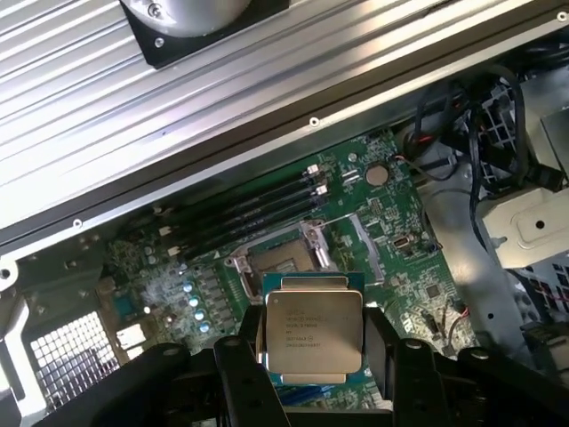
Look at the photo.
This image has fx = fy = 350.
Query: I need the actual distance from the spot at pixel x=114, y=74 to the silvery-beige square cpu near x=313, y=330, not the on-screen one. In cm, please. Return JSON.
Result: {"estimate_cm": 35.1}
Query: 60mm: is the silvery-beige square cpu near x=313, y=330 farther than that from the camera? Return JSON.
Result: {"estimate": true}
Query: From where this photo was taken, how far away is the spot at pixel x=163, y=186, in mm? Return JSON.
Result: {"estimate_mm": 182}
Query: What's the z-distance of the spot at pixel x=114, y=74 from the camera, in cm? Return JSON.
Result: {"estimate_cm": 36.3}
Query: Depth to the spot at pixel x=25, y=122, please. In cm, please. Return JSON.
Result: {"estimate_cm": 37.0}
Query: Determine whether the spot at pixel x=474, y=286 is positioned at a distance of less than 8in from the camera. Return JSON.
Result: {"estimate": false}
